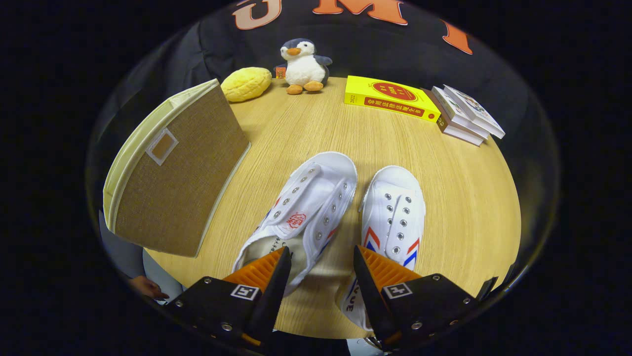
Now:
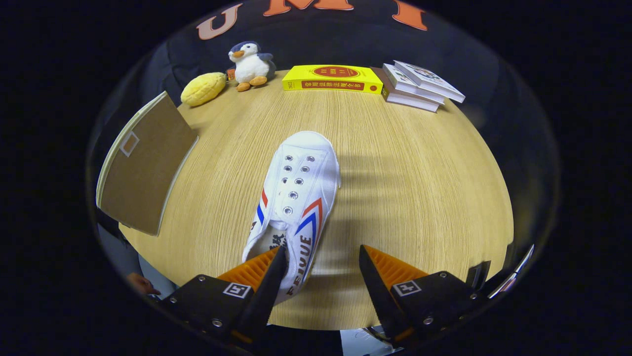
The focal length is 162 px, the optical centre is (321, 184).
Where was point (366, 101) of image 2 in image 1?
[424, 129]
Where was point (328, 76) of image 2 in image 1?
[390, 96]
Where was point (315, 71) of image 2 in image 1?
[374, 86]
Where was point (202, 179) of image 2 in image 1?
[263, 198]
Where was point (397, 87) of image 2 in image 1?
[453, 119]
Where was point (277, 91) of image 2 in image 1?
[336, 103]
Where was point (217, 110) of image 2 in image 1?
[266, 112]
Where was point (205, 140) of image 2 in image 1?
[258, 148]
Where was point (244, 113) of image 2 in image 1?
[304, 124]
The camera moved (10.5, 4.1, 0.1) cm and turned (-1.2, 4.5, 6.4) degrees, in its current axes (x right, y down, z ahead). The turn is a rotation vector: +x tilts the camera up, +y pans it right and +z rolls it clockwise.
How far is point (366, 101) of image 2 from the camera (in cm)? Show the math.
Match in image 1: (424, 129)
Lens distortion: too large to triangulate
Depth: about 32.7 cm
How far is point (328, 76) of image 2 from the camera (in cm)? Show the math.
Match in image 1: (390, 96)
Lens distortion: too large to triangulate
Depth: about 33.0 cm
